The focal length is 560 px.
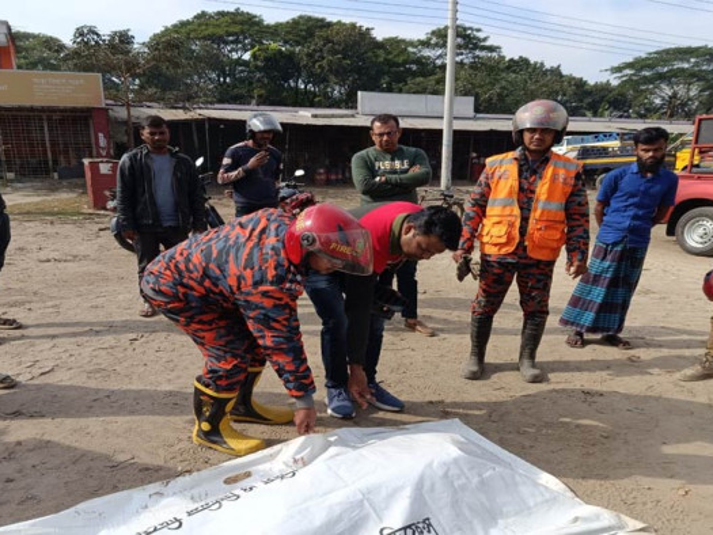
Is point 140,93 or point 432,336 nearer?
point 432,336

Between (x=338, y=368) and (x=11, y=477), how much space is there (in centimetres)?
162

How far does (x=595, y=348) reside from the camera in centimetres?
439

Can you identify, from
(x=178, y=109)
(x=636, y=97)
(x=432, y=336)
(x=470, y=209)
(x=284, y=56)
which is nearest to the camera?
(x=470, y=209)

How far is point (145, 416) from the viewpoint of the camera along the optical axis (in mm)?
3081

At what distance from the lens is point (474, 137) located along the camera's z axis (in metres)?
22.4

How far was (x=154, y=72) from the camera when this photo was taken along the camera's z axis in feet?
73.1

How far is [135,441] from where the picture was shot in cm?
281

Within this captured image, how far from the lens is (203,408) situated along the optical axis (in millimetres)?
2702

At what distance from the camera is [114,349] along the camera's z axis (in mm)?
4061

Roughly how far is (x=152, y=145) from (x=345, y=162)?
16727 mm

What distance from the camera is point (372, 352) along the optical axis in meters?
3.32

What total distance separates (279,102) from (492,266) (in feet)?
102

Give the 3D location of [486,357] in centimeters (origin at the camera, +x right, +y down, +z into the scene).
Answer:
(96, 67, 415)

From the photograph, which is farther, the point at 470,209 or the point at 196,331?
the point at 470,209

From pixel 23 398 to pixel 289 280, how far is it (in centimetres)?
215

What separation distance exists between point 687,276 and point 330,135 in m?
15.2

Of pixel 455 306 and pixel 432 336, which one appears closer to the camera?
pixel 432 336

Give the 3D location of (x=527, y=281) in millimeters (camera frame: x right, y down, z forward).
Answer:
(1089, 91, 3597)

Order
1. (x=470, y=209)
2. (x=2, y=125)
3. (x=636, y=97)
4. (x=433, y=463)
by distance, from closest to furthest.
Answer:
(x=433, y=463)
(x=470, y=209)
(x=2, y=125)
(x=636, y=97)

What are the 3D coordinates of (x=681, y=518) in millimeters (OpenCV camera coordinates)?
(1339, 1035, 2344)

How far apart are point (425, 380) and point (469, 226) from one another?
105 cm

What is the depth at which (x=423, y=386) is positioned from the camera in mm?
3609
